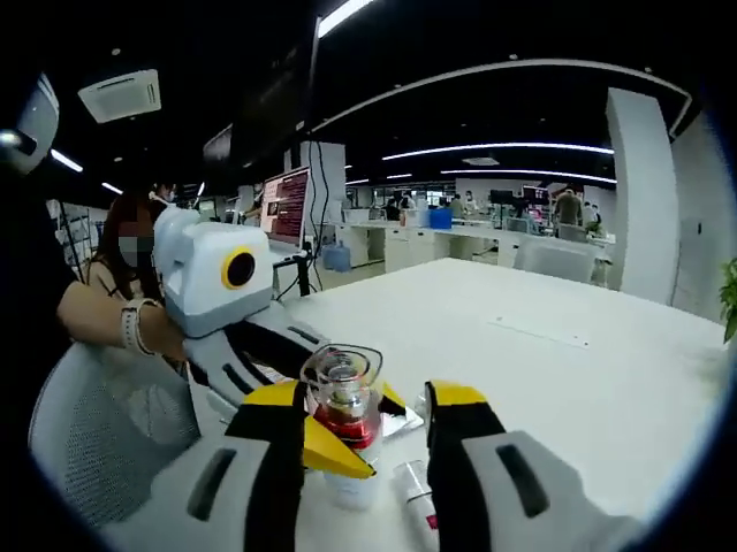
Input: Which is the closer of the two, the flat packet at pixel (400, 423) or the spot at (510, 222)? Reply in plain English.
Output: Comparing the flat packet at pixel (400, 423) with the spot at (510, 222), the nearer to the camera is the flat packet at pixel (400, 423).
Input: Camera distance of the white table at pixel (553, 380), in meters? Reply in plain English.
Output: From the viewpoint of this photo, the white table at pixel (553, 380) is 0.27 meters away.
Input: Camera-to-spot at (340, 268) range, in meters? Reply in plain English.
Output: From the viewpoint of this photo, the spot at (340, 268) is 3.83 meters away.
